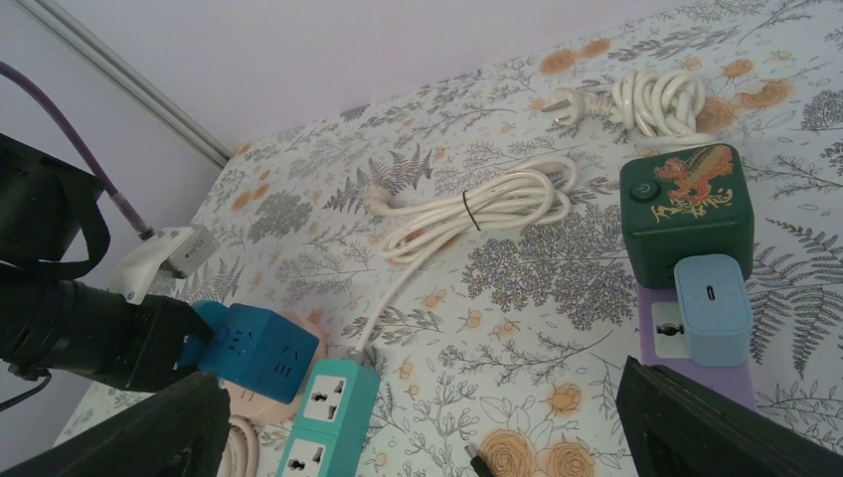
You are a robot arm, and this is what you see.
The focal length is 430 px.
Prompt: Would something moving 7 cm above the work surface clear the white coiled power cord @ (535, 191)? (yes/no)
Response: yes

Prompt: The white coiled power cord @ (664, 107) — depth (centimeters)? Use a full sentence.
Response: The range from the camera to the white coiled power cord @ (664, 107) is 32.1 cm.

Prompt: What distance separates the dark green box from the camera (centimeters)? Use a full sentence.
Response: The dark green box lies at roughly 21.2 cm from the camera.

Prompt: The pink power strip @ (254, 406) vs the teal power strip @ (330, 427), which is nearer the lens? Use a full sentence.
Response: Checking the pink power strip @ (254, 406) against the teal power strip @ (330, 427), the one with less depth is the teal power strip.

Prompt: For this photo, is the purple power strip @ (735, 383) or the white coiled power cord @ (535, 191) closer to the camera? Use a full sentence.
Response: Of the purple power strip @ (735, 383) and the white coiled power cord @ (535, 191), the shallower in depth is the purple power strip.

